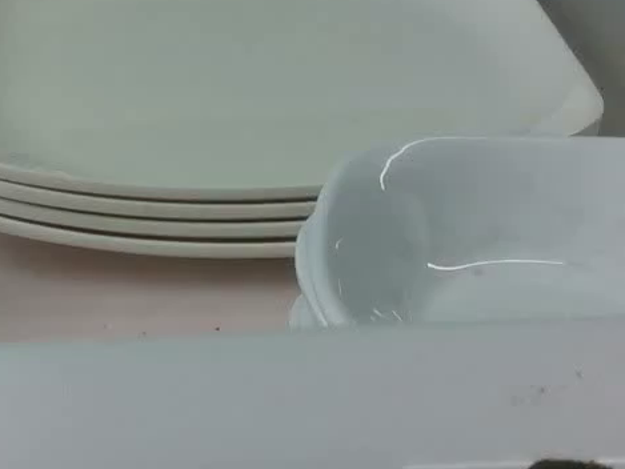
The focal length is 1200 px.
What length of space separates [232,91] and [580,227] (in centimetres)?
18.2

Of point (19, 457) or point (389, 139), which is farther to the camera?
point (389, 139)

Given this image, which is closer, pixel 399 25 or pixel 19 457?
pixel 19 457

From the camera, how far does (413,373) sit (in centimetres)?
15.1

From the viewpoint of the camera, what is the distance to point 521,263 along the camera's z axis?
309 mm

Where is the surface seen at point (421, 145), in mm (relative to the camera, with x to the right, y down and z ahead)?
(28, -23, 316)

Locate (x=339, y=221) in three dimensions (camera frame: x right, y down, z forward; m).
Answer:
(0.006, -0.003, 0.279)

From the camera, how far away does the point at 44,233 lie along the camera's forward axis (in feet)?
1.252

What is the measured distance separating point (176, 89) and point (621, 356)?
1.068 ft

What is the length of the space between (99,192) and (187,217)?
2.9 centimetres

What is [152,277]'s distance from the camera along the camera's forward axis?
0.400 metres

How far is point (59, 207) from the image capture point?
37.7 cm

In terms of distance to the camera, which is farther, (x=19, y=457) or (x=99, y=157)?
(x=99, y=157)

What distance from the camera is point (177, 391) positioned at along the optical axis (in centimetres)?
14.6

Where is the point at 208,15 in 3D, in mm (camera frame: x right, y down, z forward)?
(-44, -94, 512)

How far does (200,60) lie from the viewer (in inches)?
18.92

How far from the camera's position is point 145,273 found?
40.1 centimetres

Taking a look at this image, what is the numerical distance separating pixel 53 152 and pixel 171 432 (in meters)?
0.281

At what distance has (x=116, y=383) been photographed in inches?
5.78

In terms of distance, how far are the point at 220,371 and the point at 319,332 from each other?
1.4 cm

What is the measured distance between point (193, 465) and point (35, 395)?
0.88 inches
